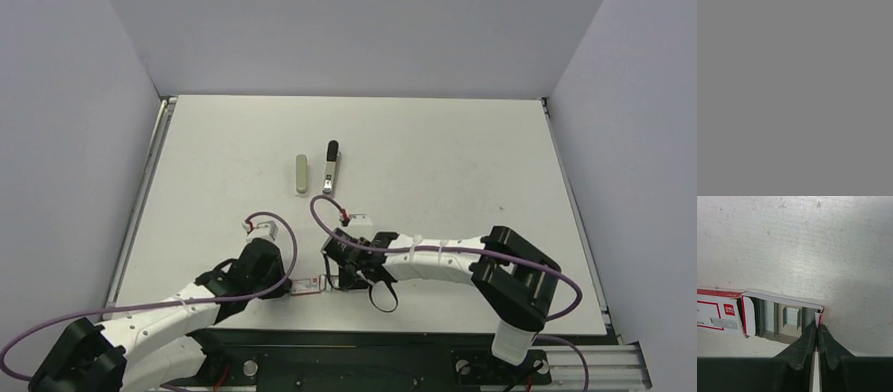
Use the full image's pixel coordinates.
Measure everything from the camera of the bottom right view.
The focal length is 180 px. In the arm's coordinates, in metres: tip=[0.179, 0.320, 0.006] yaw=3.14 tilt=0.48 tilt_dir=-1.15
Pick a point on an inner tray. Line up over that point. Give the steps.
Inner tray: pixel (782, 320)
Going straight down, the gripper lands at: (817, 326)
Error right in the image ≈ -0.028 m
Error up in the image ≈ 0.005 m
Image right, in the arm's axes = (cos(yaw), sin(yaw)) = (cos(3.14), sin(3.14)) = (-1.000, 0.002)
Image up, in the arm's axes = (-sin(yaw), cos(yaw)) = (-0.002, -1.000)
Move = error right × image right + error up × image up = -0.028 × (-1.000, 0.002) + 0.005 × (-0.002, -1.000) = (0.028, -0.005) m
New position = tip + move = (0.179, 0.320) + (0.028, -0.005) = (0.207, 0.315) m
Length of the move = √(0.028² + (-0.005)²) = 0.028 m
Already lined up (within 0.02 m)? 0.028 ≥ 0.02, so no
